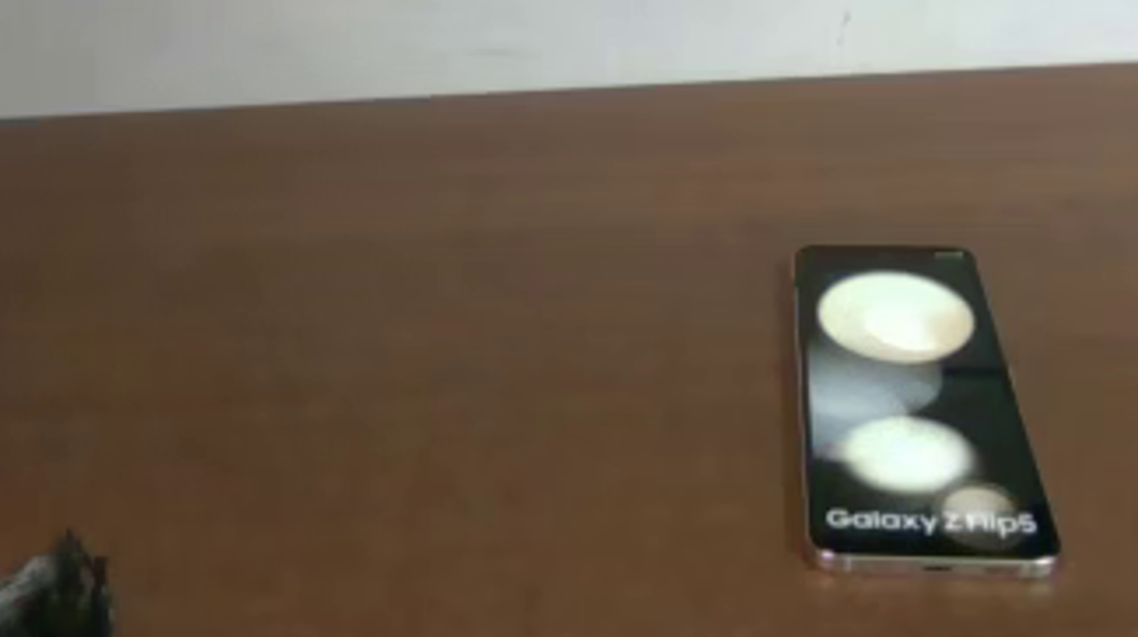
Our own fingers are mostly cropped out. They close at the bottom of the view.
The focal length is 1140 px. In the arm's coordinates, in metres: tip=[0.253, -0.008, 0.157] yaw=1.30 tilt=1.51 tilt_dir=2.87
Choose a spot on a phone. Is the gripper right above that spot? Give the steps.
Phone: at (922, 481)
Going straight down, the gripper lands: below the picture
Gap right in the picture ~ 0.073 m
Gap up in the picture ~ 0.196 m
Picture right, in the arm's axes = (cos(yaw), sin(yaw)) = (cos(1.30), sin(1.30)) = (0.267, 0.964)
Picture up, in the arm's axes = (-sin(yaw), cos(yaw)) = (-0.964, 0.267)
Move = gap right * picture right + gap up * picture up = 0.073 * (0.267, 0.964) + 0.196 * (-0.964, 0.267) = (-0.169, 0.123) m
Target = tip + move = (0.253, -0.008) + (-0.169, 0.123) = (0.084, 0.115) m
Length of the move = sqrt((-0.169)**2 + 0.123**2) = 0.209 m
Lined up (within 0.02 m)? 0.209 >= 0.02, so no
